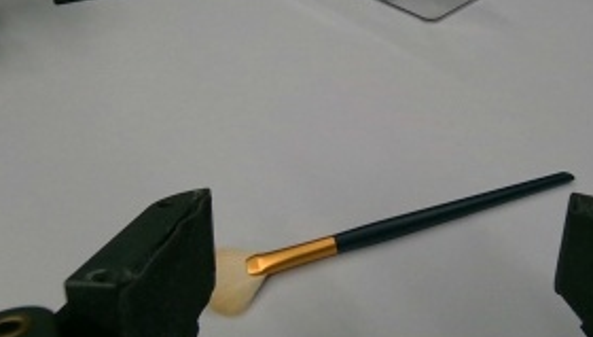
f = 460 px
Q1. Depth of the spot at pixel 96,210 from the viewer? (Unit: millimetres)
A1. 220 mm

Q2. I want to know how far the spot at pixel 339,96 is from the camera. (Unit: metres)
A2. 0.25 m

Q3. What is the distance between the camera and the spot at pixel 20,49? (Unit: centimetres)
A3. 34 cm

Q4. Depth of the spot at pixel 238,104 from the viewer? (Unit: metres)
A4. 0.26 m

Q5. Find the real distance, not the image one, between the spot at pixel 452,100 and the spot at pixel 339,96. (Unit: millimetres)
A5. 61 mm

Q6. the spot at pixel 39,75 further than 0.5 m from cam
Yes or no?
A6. no

